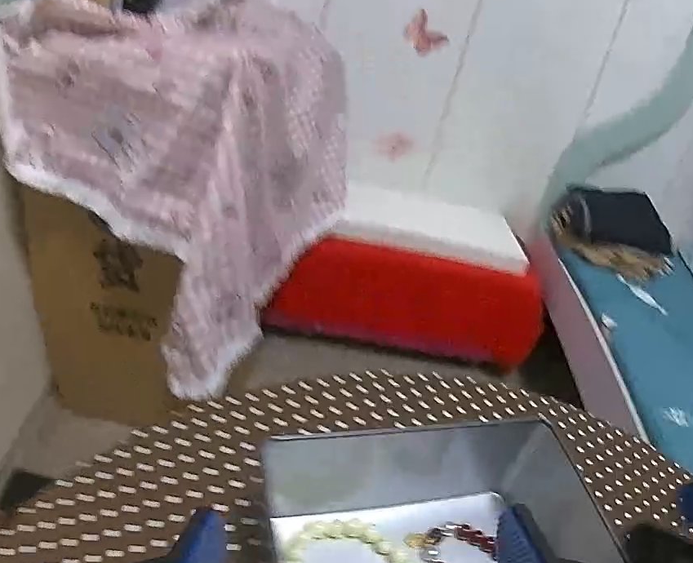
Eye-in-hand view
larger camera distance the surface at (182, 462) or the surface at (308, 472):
The surface at (182, 462).
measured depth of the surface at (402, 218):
137 centimeters.
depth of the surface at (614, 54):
125 centimeters.
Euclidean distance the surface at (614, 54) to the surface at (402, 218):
84 centimeters.
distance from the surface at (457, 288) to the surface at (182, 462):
113 centimeters.
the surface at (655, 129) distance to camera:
133 centimeters.
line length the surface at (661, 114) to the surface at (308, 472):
160 centimeters.
